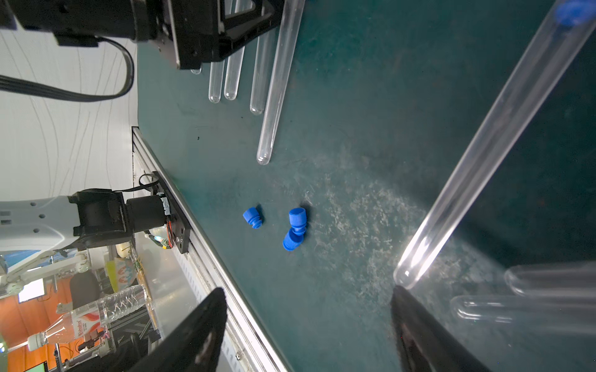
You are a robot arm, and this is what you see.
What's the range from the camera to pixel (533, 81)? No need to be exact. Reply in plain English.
Its depth is about 10 cm.
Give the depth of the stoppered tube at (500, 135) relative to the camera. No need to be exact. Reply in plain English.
That's 10 cm.
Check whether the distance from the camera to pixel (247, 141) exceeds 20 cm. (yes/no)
yes
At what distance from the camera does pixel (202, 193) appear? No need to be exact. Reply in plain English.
It's about 34 cm away.
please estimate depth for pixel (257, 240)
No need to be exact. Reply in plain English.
About 25 cm.
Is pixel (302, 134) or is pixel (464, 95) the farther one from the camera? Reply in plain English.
Pixel (302, 134) is deeper.
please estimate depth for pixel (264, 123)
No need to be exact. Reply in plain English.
21 cm, roughly.
